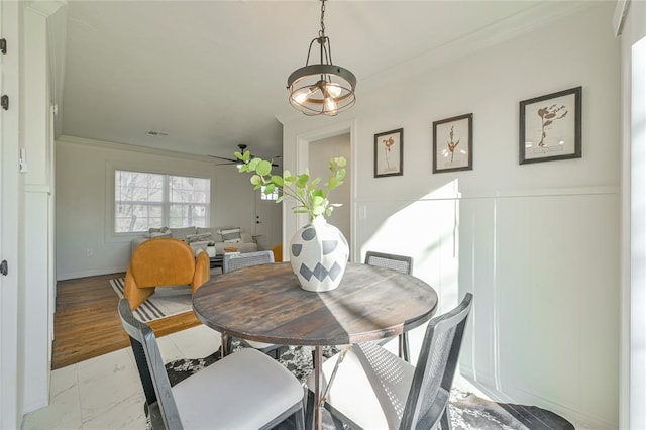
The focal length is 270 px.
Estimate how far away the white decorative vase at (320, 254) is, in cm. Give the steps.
Endpoints: (320, 215), (320, 292)
Physical span: about 33.2 cm
Span in the image = 292 - 215 = 77 px
Depth = focal length * physical span / span in the image = 270 * 33.2 / 77 = 116.4 cm
